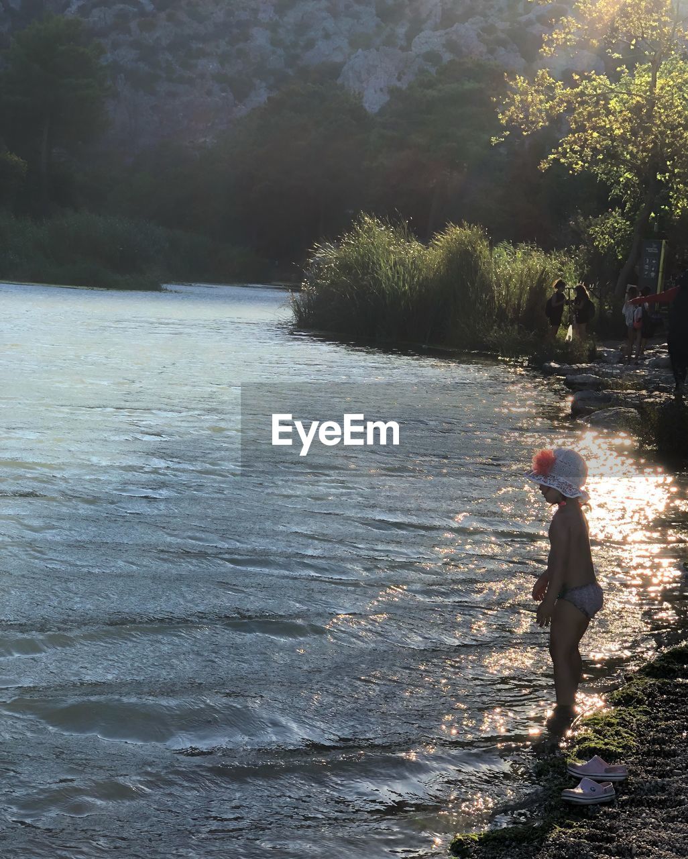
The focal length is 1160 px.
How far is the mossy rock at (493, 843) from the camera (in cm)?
393.0
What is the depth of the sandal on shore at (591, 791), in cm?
413.7
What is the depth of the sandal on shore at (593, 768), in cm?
427.7
